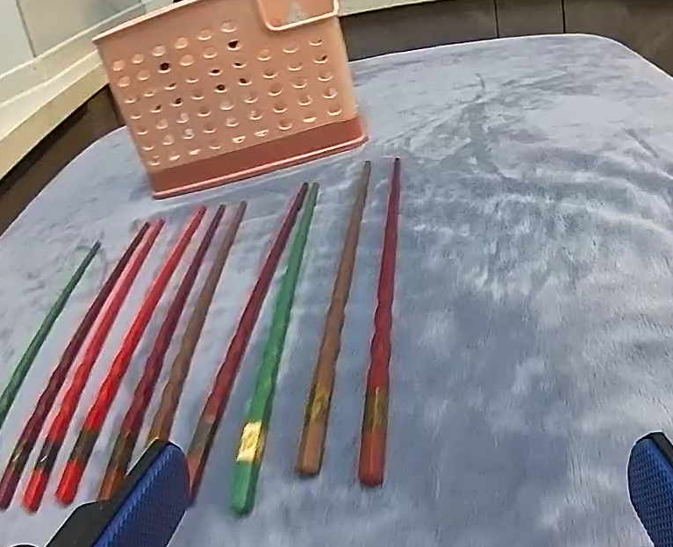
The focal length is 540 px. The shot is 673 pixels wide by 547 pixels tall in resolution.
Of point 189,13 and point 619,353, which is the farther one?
point 189,13

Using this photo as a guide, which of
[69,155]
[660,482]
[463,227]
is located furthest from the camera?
[69,155]

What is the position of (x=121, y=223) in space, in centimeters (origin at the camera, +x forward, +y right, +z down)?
(41.5, -17.5, -4.1)

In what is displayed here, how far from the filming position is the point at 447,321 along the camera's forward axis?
0.768 feet

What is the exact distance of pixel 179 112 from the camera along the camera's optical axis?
39.3cm

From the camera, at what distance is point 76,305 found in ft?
1.102

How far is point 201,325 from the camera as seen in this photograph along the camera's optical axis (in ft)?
0.916

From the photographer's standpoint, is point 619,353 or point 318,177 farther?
point 318,177

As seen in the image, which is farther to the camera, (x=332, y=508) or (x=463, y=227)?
(x=463, y=227)

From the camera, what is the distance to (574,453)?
6.50 inches

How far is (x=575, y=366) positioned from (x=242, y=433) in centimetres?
13.4

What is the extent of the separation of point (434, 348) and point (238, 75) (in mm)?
258

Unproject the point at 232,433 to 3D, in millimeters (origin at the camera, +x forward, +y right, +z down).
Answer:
(218, -45, 66)

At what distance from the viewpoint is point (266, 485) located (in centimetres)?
19.3

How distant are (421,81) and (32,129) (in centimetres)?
52.0

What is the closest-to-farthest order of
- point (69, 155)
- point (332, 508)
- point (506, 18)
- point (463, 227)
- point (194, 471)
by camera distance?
point (332, 508) < point (194, 471) < point (463, 227) < point (69, 155) < point (506, 18)

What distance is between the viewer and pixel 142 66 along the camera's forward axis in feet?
1.214

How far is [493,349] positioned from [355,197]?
0.160m

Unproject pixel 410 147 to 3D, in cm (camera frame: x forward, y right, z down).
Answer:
(38.4, 5.2, -9.2)

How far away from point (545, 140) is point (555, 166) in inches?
1.50

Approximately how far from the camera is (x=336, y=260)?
296 millimetres

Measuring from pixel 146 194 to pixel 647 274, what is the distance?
0.392m

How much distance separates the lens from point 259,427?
21.0 cm
